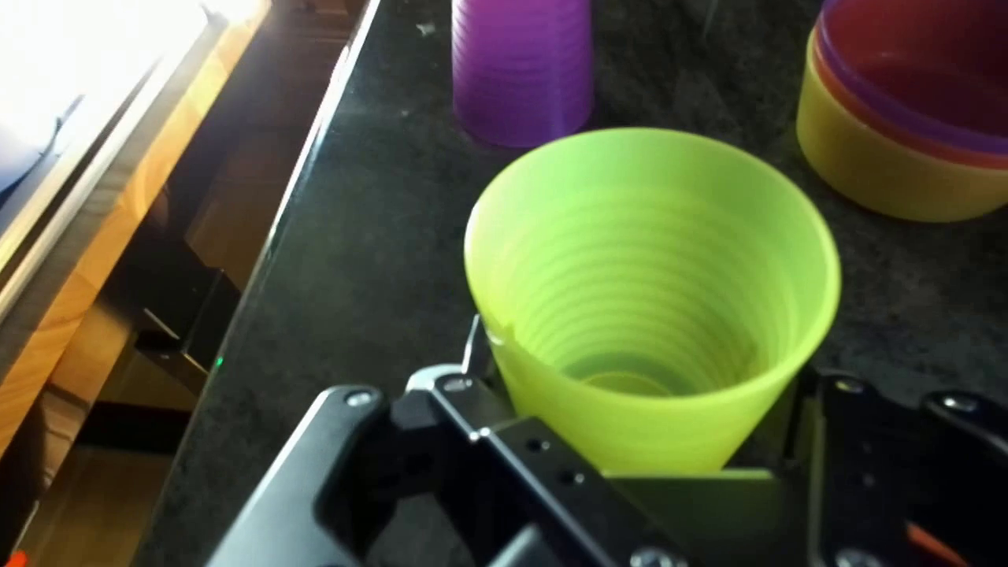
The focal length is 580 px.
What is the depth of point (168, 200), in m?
0.50
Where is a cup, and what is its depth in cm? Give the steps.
Location: (523, 93)
Edges: (453, 73), (592, 73)
Size in pixels = 592 - 453 = 139 px
Real size ≈ 7.0 cm
Depth = focal length × real size / size in pixels = 580 × 7.0 / 139 = 29.2 cm
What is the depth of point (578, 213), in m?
0.16
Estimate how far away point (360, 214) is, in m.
0.28
